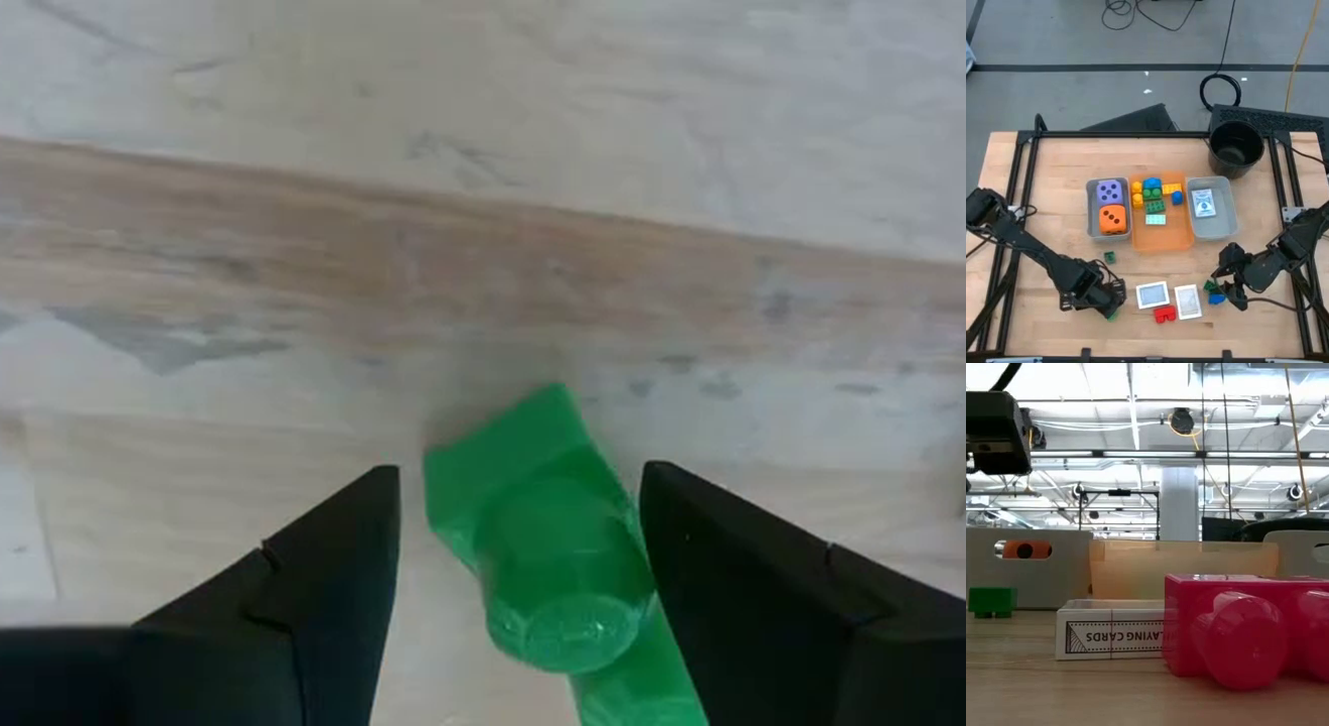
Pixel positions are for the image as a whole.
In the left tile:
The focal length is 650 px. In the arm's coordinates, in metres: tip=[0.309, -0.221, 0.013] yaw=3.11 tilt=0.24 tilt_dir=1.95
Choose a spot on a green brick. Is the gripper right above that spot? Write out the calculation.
Green brick: at (551, 556)
Where the gripper would land: (517, 483)
Error right in the image ≈ 0.002 m
Error up in the image ≈ -0.001 m
Image right, in the arm's axes = (cos(yaw), sin(yaw)) = (cos(3.11), sin(3.11)) = (-1.000, 0.032)
Image up, in the arm's axes = (-sin(yaw), cos(yaw)) = (-0.032, -1.000)
Move = error right · image right + error up · image up = 0.002 · (-1.000, 0.032) + (-0.001) · (-0.032, -1.000) = (-0.002, 0.001) m
Goal = tip + move = (0.309, -0.221) + (-0.002, 0.001) = (0.307, -0.220) m
Distance to move = √((-0.002)² + 0.001²) = 0.002 m
Lined up (within 0.02 m)? 0.002 < 0.02, so yes
